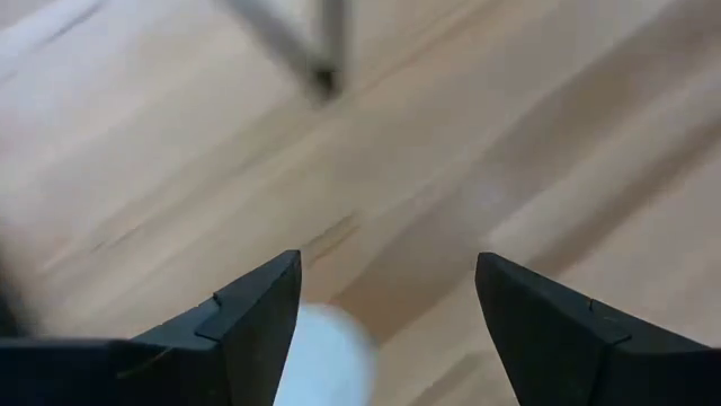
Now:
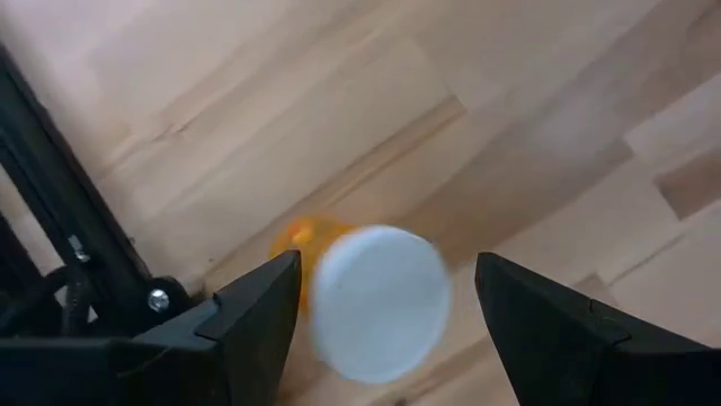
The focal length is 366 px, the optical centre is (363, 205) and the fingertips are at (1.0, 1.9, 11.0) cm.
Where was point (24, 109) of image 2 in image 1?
out of view
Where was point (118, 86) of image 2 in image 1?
[60, 203]
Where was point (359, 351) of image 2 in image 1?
out of view
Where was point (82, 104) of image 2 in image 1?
[23, 221]
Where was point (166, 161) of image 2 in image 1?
[98, 270]
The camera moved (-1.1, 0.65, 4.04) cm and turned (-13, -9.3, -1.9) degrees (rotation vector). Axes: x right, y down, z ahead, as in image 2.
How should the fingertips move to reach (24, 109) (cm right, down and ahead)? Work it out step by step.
Match in image 1: out of view, so can't triangulate
Depth ≈ 19.9 cm
Right of the camera ≈ -18.7 cm
Down from the camera ≈ -5.3 cm
From the fingertips = (right, down, depth) - fingertips = (-18.7, -5.3, 19.9) - (1.0, 1.9, 11.0) = (-19.7, -7.2, 8.9) cm
Between the fingers? no
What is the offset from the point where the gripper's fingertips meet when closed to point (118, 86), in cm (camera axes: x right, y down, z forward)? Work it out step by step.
Match in image 1: (60, 203)
Lens distortion: small
Without the rotation = (60, 203) rotated by (13, 9.3, 1.9) degrees = (144, 115)
Parallax in y = 115 - 86 = 29 px
Pixels from centre = 115 - 205 = -90 px
Depth = (focal length × move down - pixels from centre × move ahead) / parallax = (366 × 0.65 - (-90) × 4.04) / 29 = (237.9 - (-363.6)) / 29 = 601.5 / 29 = 20.7 cm
Right of the camera ≈ -14.0 cm
Down from the camera ≈ -6.9 cm
From the fingertips = (right, down, depth) - fingertips = (-14.0, -6.9, 20.7) - (1.0, 1.9, 11.0) = (-15.0, -8.8, 9.7) cm
Between the fingers? no
